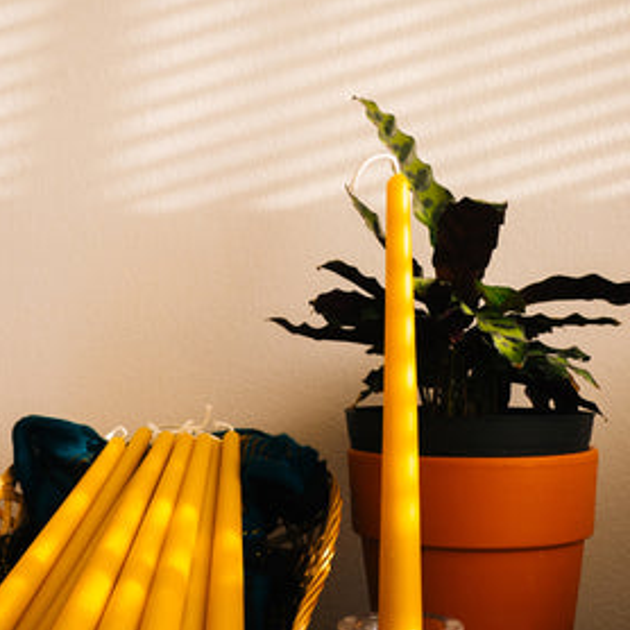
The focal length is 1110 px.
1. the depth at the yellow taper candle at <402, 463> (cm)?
51.0
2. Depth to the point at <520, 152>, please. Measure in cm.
79.2
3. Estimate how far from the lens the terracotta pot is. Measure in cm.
60.4
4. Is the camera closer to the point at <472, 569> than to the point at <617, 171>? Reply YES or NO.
YES
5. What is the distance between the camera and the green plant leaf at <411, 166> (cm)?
62.5
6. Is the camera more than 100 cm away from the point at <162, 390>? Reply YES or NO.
NO
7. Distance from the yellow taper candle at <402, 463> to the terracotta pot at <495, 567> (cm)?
13.0
